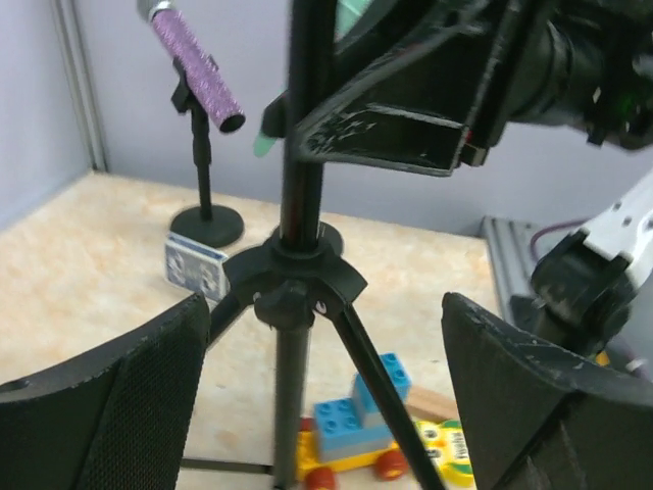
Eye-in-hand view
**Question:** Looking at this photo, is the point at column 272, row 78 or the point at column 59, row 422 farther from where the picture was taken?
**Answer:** The point at column 272, row 78

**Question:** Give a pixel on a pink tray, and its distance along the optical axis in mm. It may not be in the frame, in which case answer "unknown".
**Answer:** unknown

